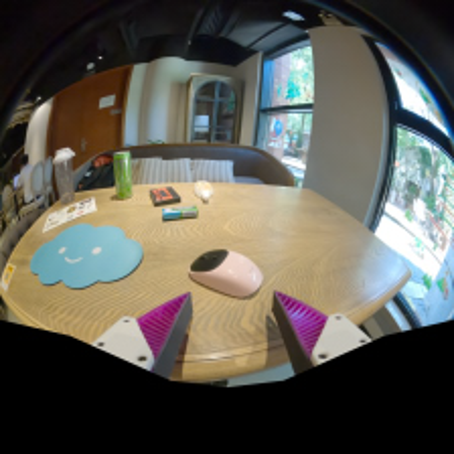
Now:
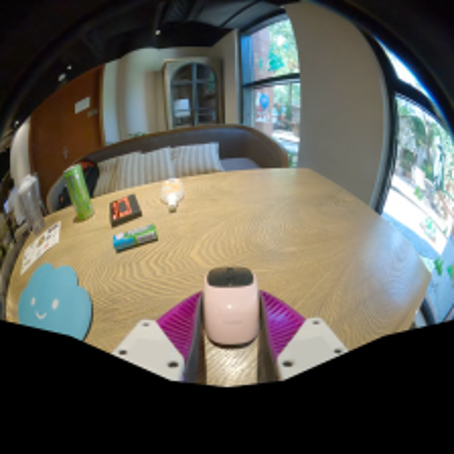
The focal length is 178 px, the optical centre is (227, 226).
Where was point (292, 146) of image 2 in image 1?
[299, 173]
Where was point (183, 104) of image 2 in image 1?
[203, 120]
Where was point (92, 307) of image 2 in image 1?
[142, 251]
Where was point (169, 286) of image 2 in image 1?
[210, 242]
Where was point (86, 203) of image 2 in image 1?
[128, 185]
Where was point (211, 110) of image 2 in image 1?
[228, 130]
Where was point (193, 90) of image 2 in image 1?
[214, 107]
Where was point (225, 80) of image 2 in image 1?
[245, 102]
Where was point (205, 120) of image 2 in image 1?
[221, 139]
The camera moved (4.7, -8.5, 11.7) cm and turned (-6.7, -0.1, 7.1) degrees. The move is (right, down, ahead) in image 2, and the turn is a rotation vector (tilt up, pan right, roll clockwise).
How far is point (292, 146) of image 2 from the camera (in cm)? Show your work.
In image 1: (299, 173)
Lens distortion: too large to triangulate
Depth ≈ 146.3 cm
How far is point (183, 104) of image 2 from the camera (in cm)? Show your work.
In image 1: (203, 120)
Lens distortion: too large to triangulate
Depth ≈ 191.5 cm
